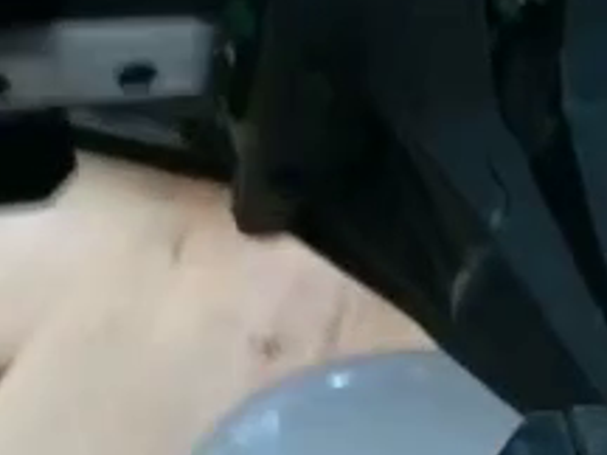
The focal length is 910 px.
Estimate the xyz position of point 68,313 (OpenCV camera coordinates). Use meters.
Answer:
(-0.102, 0.040, 0.434)

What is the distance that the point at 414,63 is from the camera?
0.460ft

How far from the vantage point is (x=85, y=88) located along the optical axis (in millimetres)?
154

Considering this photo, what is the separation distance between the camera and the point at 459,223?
0.446ft

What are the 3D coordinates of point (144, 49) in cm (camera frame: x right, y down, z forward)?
(-2.4, -2.7, 15.2)

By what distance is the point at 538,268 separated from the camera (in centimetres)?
13.2

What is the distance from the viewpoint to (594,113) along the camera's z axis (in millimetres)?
145

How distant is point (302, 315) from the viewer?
46.2 centimetres

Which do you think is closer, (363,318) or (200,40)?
(200,40)

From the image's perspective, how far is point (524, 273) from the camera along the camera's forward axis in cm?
13.1

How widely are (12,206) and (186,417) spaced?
0.232 metres

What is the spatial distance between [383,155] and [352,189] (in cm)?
1.1

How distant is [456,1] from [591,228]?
4.1cm

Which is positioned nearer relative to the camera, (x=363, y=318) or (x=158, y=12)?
(x=158, y=12)

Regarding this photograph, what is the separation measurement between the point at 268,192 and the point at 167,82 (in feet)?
0.079

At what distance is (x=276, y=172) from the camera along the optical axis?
0.158 meters

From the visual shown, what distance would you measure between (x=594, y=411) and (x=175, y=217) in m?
0.441

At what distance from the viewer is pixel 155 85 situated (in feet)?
0.516

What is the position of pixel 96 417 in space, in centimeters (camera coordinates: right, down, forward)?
(-8.0, 7.6, 37.8)

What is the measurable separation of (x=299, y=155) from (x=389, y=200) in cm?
1.7
